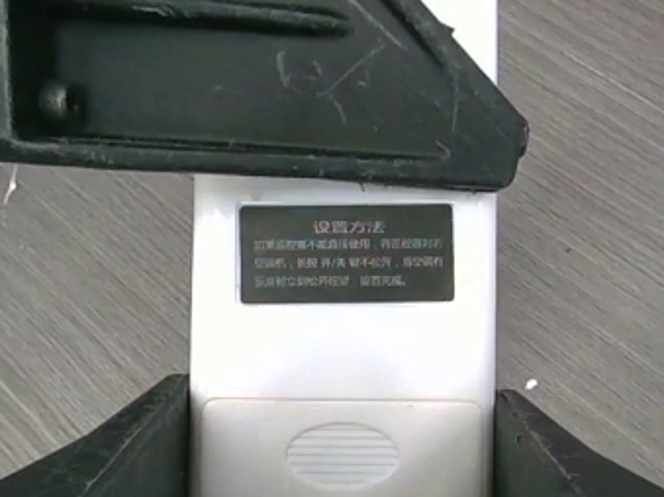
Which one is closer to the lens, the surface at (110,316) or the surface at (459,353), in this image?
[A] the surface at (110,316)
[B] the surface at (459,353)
B
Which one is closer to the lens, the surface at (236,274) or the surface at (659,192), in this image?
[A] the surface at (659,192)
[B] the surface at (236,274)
B
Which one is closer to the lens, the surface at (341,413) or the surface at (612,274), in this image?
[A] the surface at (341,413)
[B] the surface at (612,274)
A
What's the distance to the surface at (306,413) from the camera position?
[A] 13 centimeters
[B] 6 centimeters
A
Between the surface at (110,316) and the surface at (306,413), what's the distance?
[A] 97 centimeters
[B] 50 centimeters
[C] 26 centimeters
C
